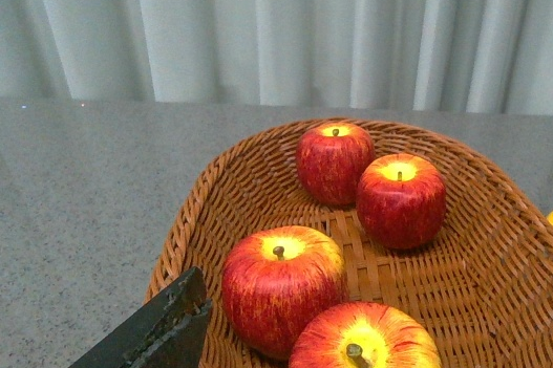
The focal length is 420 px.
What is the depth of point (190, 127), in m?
0.581
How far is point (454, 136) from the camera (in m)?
0.580
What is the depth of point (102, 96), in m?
0.680
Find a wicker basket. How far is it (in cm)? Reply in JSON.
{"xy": [479, 286], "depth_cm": 29.5}
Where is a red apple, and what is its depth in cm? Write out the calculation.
Pixel: (334, 151)
Edges: (335, 123), (335, 204)
Size in pixels = 204 - 123 = 81 px
True size ≈ 7.3 cm
Distance = focal length * true size / size in pixels = 420 * 7.3 / 81 = 37.9 cm
